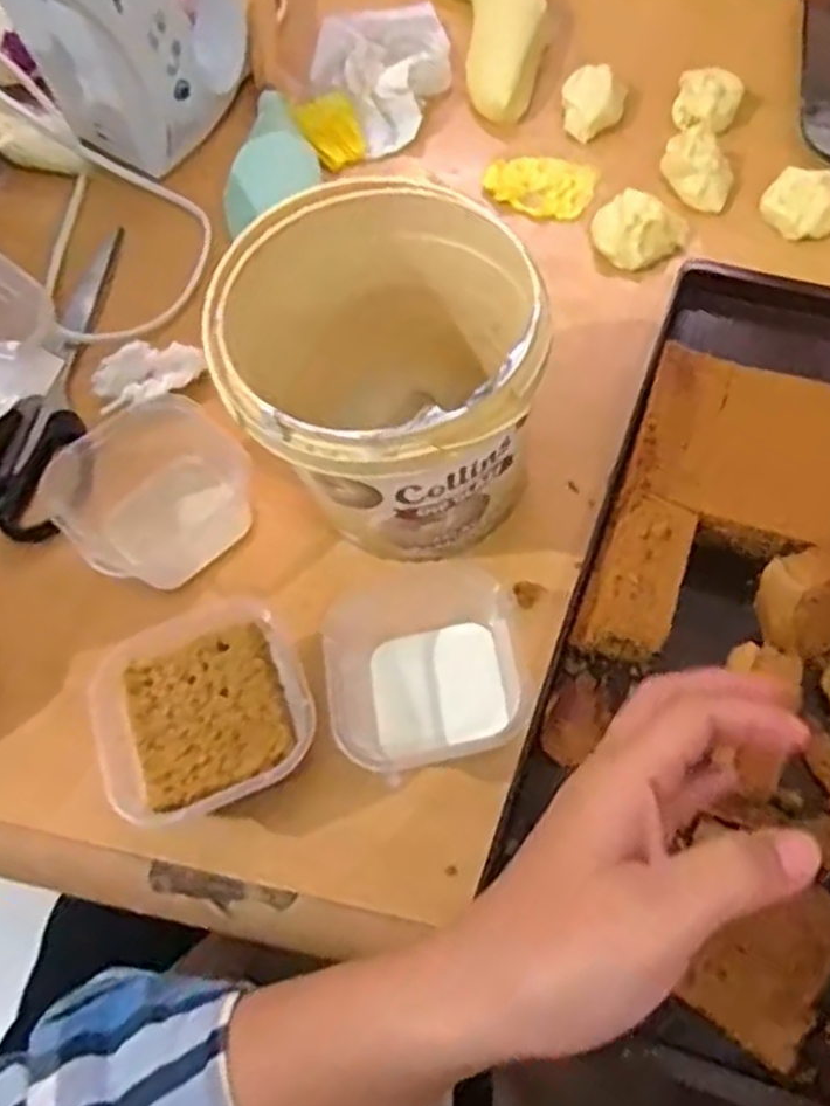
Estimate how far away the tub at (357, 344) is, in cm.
40.3
